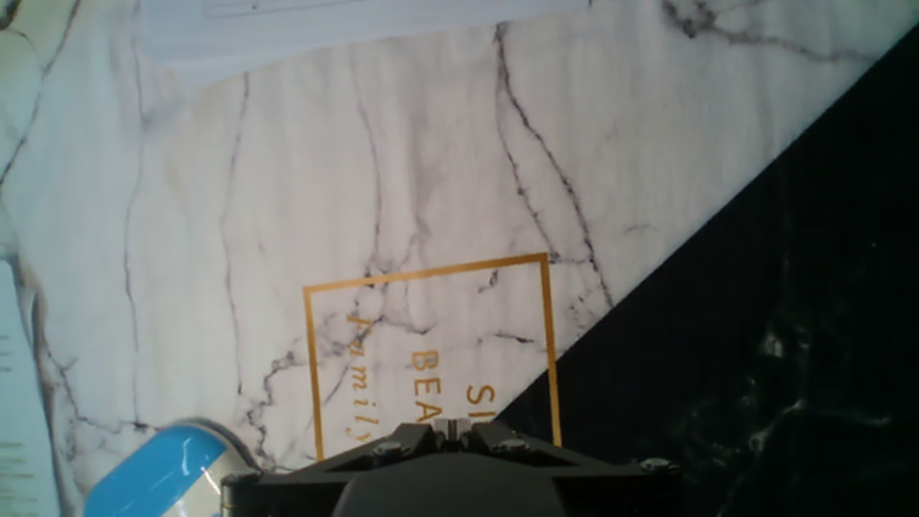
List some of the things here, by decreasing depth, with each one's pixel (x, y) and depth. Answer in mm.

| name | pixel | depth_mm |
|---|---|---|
| white paper sheet | [28, 487] | 537 |
| blue and white object | [177, 473] | 463 |

